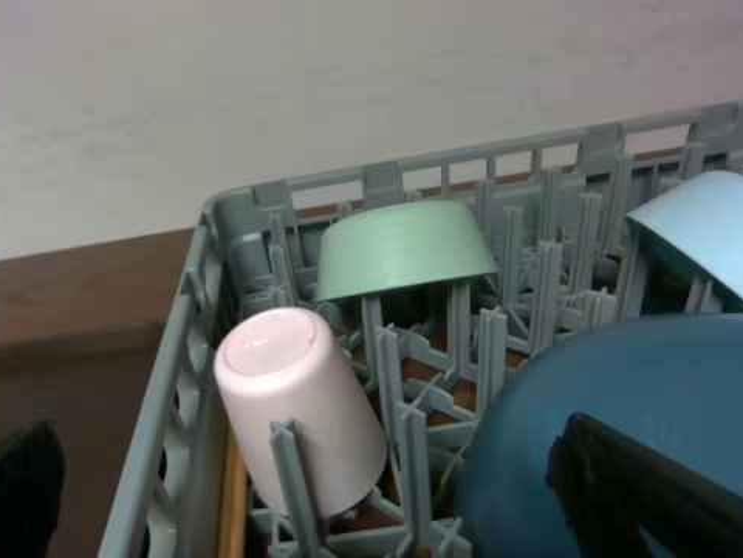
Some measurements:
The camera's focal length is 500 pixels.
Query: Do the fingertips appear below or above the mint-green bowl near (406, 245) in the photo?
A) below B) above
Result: A)
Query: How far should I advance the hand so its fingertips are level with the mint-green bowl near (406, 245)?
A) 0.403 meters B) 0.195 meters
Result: B)
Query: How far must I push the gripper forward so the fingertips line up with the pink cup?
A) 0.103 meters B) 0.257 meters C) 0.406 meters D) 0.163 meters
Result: A)
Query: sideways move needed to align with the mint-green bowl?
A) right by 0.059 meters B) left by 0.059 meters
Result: A)
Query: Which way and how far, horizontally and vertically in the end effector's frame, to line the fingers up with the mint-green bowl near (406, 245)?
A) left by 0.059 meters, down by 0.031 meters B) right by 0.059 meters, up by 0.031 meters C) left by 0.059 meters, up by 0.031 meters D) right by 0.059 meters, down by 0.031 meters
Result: D)
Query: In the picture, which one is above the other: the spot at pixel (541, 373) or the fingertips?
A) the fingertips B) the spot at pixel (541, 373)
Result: B)
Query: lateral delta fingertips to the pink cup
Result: Left by 0.007 meters
